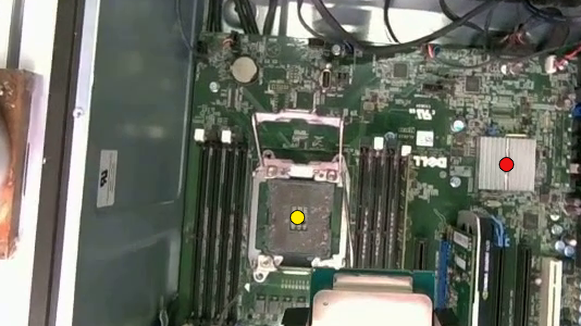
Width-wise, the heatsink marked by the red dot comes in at 46 millimetres.
